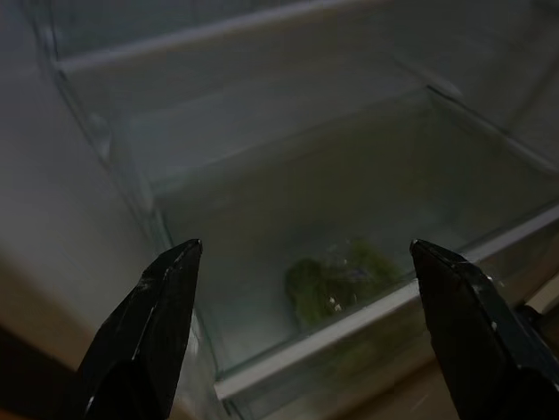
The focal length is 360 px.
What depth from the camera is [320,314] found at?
49.0 cm

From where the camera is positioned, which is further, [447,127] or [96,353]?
[447,127]

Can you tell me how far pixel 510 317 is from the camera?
2.78 inches

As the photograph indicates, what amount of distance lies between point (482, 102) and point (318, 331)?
399mm

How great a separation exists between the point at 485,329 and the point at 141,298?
7.1 cm

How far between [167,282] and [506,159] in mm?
524

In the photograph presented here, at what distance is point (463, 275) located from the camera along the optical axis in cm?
8.1

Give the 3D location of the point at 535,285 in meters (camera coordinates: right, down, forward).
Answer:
(0.403, 0.119, 0.555)

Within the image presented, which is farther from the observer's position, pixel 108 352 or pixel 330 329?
pixel 330 329

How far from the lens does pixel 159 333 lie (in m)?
0.073

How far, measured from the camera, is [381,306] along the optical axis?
31.1cm

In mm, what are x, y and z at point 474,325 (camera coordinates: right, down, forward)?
(41, 24, 74)

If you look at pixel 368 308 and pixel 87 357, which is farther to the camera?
pixel 368 308

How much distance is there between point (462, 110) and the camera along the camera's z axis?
518 mm

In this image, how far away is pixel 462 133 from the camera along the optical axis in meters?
0.528

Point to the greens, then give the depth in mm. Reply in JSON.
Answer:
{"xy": [337, 280], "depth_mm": 512}

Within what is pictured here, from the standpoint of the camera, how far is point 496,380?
66 mm
